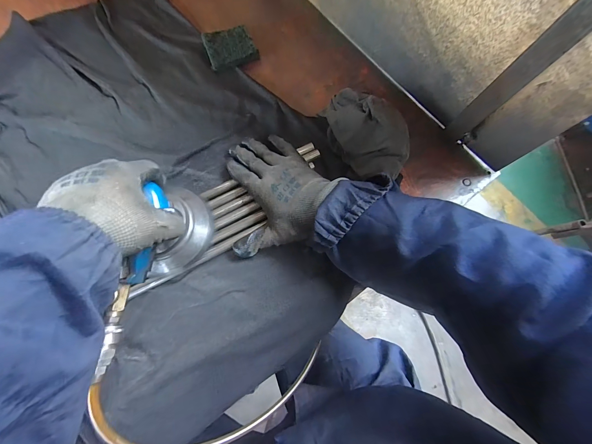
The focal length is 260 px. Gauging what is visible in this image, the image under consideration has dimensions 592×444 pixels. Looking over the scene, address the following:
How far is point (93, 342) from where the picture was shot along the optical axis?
0.624 ft

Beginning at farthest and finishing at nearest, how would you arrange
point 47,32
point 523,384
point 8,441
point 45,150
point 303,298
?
point 47,32 → point 45,150 → point 303,298 → point 523,384 → point 8,441

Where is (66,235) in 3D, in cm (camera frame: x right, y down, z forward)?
(-15.1, 0.9, 17.0)

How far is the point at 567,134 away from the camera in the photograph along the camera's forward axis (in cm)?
116.5

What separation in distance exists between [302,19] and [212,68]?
0.19 m

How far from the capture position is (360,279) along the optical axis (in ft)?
1.03

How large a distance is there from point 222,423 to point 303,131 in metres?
0.55

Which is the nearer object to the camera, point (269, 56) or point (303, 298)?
point (303, 298)

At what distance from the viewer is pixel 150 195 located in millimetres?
261

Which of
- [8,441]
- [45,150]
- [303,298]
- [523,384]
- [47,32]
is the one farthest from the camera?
[47,32]

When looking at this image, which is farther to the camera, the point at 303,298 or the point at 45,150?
the point at 45,150

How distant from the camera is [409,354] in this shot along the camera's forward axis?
96.0 centimetres

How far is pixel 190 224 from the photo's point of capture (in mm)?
317

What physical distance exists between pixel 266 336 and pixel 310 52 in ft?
1.46

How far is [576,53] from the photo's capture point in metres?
0.23

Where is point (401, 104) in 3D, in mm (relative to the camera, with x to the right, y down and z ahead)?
(166, -183, 405)

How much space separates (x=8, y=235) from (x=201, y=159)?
0.26 metres

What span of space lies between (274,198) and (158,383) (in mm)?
257

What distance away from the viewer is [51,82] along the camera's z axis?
16.35 inches

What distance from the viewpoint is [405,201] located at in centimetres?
26.5

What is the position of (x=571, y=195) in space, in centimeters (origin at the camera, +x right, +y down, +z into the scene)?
(121.0, -11.4, 114.0)

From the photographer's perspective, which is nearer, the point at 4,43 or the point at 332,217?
the point at 332,217

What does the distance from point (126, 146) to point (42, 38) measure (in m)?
0.27
